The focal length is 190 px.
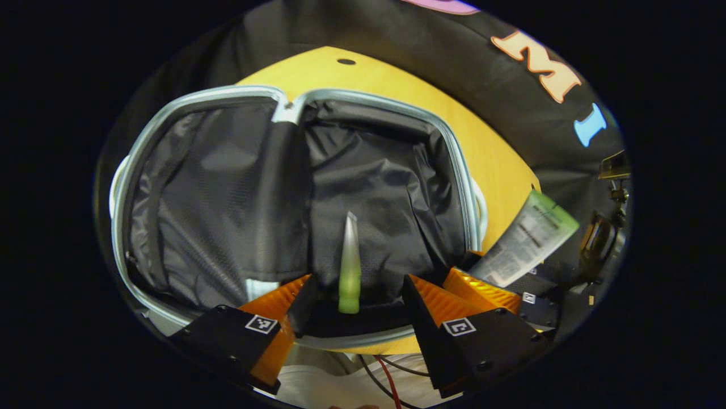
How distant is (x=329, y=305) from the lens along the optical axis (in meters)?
0.178

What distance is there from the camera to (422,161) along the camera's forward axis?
0.916 ft

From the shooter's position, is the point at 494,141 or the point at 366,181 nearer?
the point at 366,181

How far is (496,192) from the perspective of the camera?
37.5cm

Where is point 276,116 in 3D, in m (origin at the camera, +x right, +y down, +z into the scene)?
(-0.091, -0.108, 0.151)

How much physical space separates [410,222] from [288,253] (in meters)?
0.167

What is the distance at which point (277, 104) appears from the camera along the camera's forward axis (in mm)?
162

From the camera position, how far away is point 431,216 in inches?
9.74

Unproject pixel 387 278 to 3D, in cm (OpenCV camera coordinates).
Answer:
(3.0, 10.2, 21.1)

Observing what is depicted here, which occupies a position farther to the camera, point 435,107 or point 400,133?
point 435,107

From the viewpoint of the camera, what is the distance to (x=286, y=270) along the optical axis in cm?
12.8

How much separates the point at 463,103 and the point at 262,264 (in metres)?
0.707

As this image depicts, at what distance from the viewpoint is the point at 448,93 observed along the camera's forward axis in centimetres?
44.5

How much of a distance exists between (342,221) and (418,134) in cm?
19.4

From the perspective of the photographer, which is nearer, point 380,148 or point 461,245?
point 461,245

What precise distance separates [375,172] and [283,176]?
0.131 m

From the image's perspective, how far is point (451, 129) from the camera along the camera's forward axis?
23.3 cm

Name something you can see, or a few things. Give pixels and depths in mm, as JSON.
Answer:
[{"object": "yellow wooden counter", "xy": [488, 153], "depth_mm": 414}, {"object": "thin tube", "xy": [349, 267], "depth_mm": 184}, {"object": "suitcase", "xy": [227, 198], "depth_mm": 138}]
